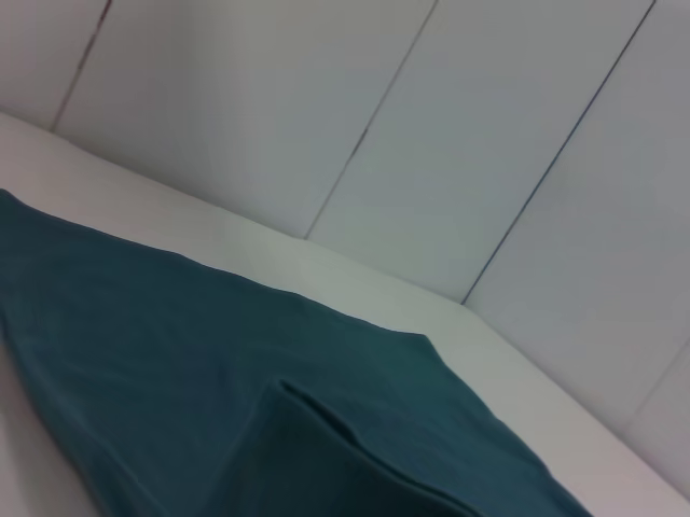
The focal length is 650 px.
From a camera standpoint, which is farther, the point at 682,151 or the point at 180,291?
the point at 682,151

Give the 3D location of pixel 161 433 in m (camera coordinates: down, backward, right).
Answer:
(0.098, -0.379, -0.101)

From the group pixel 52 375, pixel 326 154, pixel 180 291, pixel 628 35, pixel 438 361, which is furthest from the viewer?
pixel 628 35

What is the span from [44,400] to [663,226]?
0.947m

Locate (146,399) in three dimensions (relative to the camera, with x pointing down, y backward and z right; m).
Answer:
(0.083, -0.401, -0.116)

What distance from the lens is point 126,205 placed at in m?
0.741

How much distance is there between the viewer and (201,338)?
20.41 inches

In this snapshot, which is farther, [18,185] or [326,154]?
[326,154]

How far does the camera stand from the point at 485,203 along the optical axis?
3.904ft

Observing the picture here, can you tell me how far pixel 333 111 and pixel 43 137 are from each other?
397 millimetres

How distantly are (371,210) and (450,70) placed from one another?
9.90 inches

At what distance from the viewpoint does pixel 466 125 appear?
109.3 cm

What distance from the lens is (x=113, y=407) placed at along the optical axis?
1.242ft

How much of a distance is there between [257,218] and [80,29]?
13.58 inches

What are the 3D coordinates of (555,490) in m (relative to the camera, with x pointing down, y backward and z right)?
(0.210, -0.612, 0.201)

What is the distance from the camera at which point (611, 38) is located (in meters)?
1.148

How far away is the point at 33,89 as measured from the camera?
2.682 ft

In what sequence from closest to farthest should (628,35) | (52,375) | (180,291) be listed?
(52,375) → (180,291) → (628,35)

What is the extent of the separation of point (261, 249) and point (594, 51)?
2.299 ft

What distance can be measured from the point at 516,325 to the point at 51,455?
97.2cm

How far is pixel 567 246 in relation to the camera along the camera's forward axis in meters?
1.146

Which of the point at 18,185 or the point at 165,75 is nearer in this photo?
the point at 18,185

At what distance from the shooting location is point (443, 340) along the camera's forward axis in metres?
0.938
